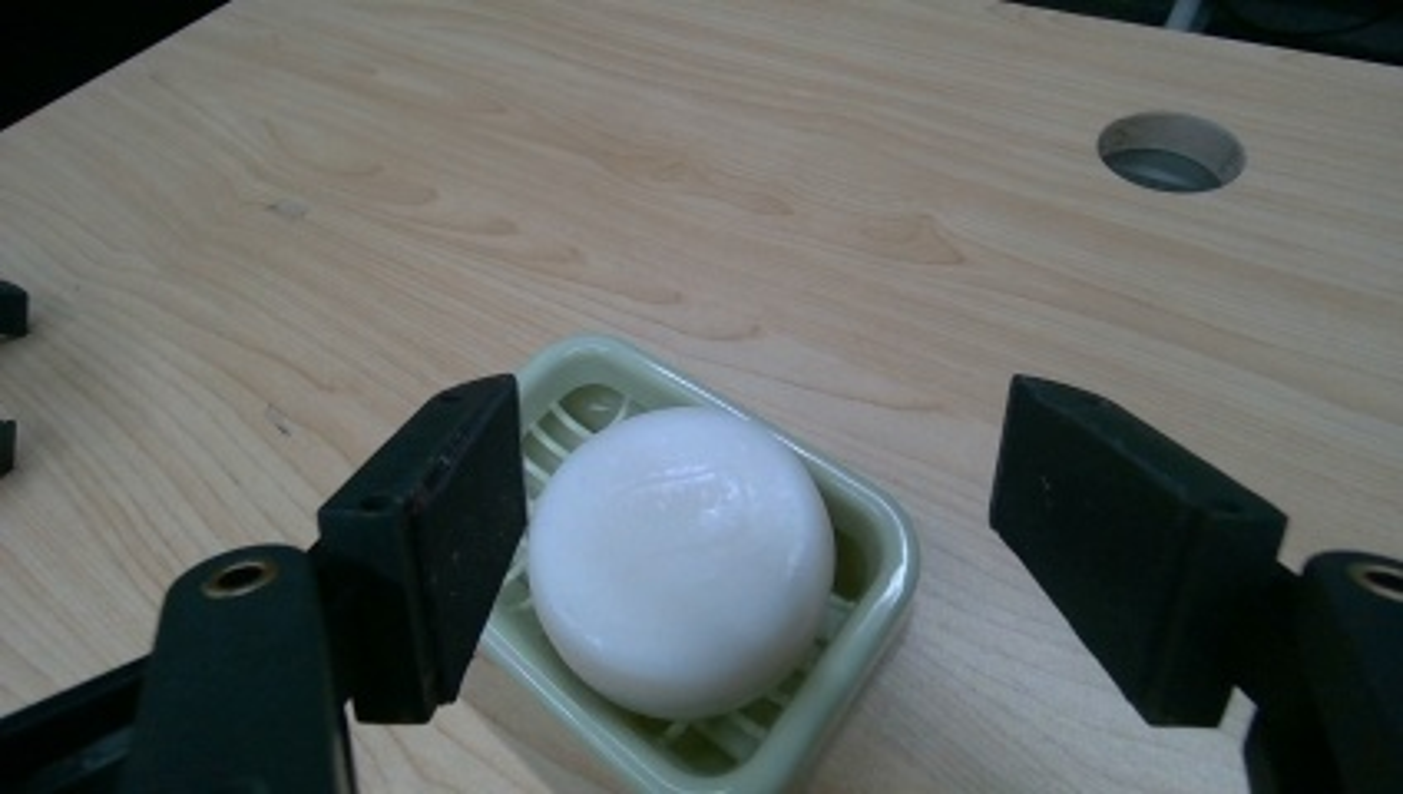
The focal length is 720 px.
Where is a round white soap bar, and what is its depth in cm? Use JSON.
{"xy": [679, 524], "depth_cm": 14.7}
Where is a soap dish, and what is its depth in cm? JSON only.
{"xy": [590, 382], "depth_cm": 21.2}
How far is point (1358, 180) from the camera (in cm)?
24.9
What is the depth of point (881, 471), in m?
0.21
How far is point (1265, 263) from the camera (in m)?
0.23
